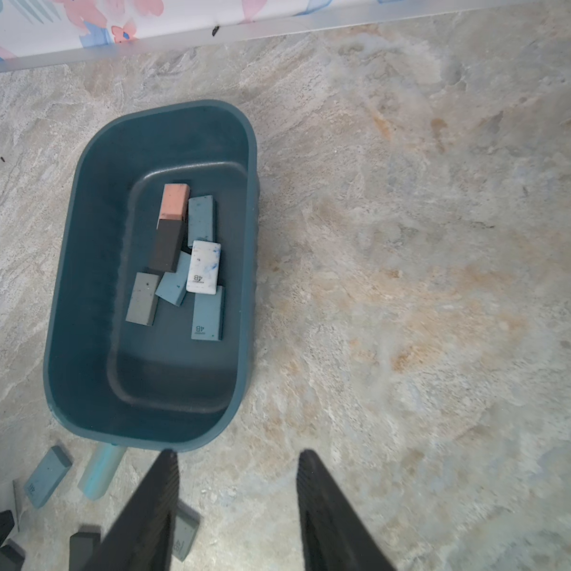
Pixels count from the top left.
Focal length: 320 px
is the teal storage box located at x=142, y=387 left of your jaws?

Yes

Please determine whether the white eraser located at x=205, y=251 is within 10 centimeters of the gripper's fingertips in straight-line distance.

No

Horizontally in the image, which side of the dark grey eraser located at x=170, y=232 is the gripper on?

Right

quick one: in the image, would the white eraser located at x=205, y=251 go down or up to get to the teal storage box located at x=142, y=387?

Down

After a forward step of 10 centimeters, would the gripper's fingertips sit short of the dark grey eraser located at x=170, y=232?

Yes

